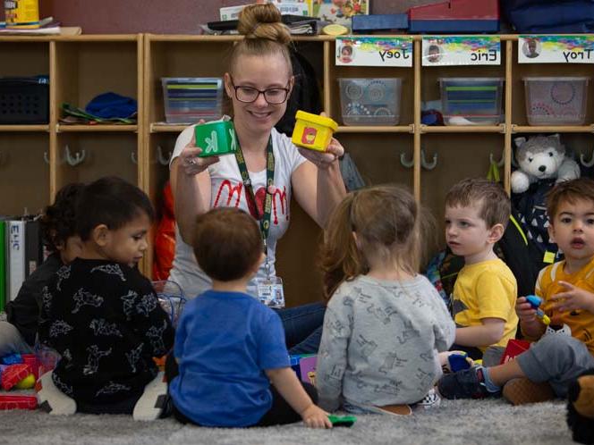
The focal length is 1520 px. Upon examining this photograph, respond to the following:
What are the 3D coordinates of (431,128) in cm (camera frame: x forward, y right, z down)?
(648, 58, -40)

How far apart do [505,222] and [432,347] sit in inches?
48.1

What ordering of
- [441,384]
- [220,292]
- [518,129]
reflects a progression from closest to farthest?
[220,292] < [441,384] < [518,129]

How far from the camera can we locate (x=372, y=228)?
143 inches

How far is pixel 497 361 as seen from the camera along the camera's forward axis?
14.2ft

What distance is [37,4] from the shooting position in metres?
6.66

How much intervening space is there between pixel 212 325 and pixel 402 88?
3.68 m

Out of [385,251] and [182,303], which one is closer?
[385,251]

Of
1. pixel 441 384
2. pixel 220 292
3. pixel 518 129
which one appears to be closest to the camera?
pixel 220 292

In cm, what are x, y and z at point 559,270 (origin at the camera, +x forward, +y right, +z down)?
(434, 75, 14)

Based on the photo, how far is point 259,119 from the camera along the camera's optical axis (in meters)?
4.76

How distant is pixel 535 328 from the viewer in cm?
417

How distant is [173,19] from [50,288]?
340 cm

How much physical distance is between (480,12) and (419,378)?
10.2ft

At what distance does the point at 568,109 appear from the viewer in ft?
21.4

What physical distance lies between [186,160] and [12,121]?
8.22 ft

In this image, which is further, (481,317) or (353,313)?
(481,317)

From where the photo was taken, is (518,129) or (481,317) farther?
(518,129)

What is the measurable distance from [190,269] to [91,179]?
95.4 inches

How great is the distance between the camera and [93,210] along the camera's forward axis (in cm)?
381

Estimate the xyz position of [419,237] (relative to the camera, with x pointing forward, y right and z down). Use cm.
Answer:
(369, 30, 4)

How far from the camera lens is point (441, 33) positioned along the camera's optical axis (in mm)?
6464

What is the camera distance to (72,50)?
693 cm
